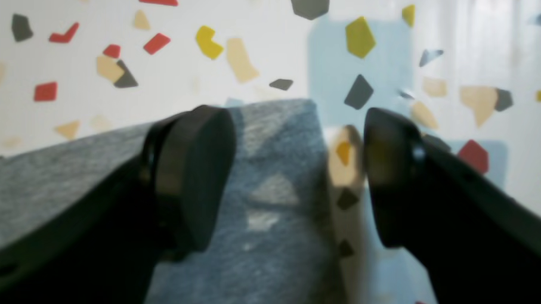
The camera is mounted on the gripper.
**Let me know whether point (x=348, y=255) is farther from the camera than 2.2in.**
yep

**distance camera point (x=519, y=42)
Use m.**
0.122

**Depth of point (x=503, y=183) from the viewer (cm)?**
12.4

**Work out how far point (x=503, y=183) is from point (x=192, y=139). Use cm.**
12.0

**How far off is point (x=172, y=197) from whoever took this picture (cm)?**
7.9

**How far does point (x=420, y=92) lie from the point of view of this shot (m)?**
0.127

